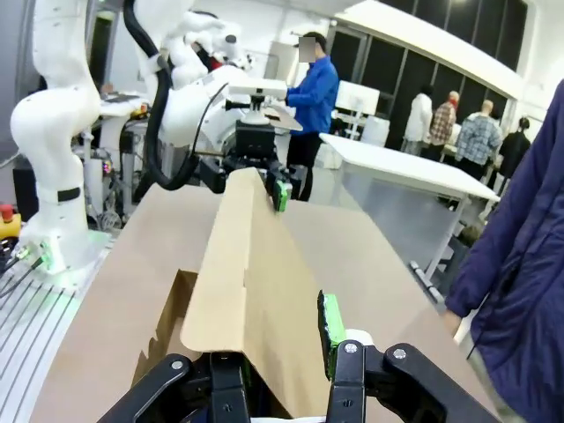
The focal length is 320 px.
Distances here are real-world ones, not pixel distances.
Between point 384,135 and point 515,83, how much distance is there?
4162mm

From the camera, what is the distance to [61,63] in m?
0.477

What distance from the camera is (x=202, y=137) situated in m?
0.462

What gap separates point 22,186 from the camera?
1.469 meters

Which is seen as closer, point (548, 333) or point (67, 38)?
point (548, 333)

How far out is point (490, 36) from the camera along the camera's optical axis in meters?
4.911

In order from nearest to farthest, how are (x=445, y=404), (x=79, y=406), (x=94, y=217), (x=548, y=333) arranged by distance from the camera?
(x=445, y=404) < (x=79, y=406) < (x=548, y=333) < (x=94, y=217)

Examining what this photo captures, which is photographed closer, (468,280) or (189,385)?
(189,385)

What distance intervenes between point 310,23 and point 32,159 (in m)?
5.759

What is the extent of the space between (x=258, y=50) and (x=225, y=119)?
549.3 cm

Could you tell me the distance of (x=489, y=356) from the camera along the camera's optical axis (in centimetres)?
45.7

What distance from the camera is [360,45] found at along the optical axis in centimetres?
521.5

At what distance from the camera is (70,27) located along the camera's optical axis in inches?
17.61

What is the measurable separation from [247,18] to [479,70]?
474.8 cm

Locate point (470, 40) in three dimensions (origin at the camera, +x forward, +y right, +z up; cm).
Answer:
(500.5, 381.8, 365.7)

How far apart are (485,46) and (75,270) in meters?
7.435

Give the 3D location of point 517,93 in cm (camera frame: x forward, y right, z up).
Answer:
(542.1, 528.1, 282.9)

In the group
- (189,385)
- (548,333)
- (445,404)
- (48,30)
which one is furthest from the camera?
(48,30)

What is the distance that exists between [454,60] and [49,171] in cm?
684.7

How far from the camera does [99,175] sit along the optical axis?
6.298 feet

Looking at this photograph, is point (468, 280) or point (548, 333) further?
point (468, 280)

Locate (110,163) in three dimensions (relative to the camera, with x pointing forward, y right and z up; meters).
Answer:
(2.031, -1.216, 0.400)

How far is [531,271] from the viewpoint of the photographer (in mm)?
412
